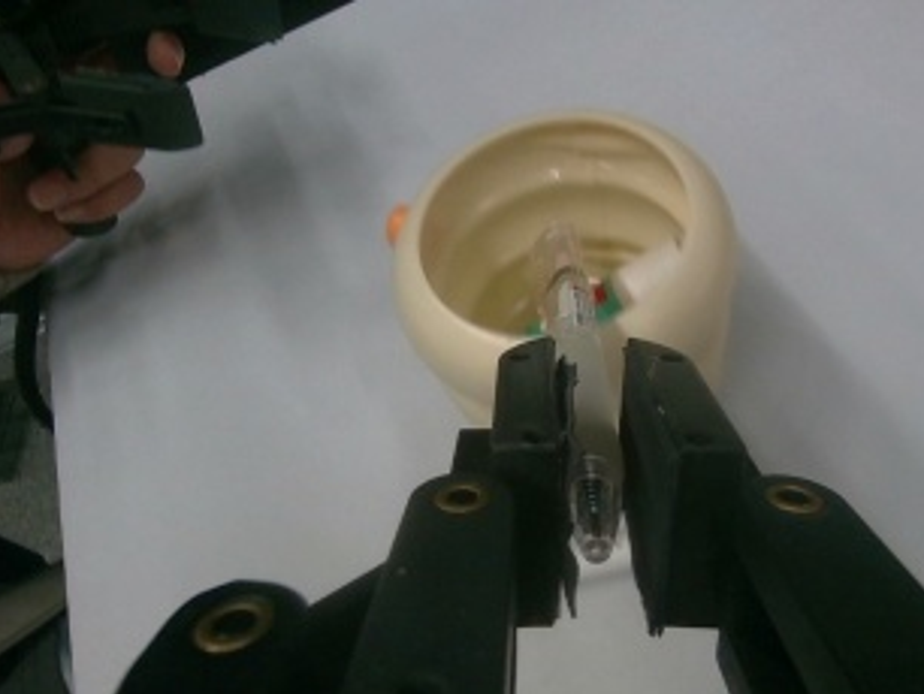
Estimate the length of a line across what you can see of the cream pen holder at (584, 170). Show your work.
Actual size ≈ 9.7 cm
Edges: (396, 291), (735, 232)
Size in the image = √((735 - 396)² + (291 - 232)²) = 344 px
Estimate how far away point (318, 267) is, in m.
0.329
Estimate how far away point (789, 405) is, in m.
0.247
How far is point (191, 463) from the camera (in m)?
0.292
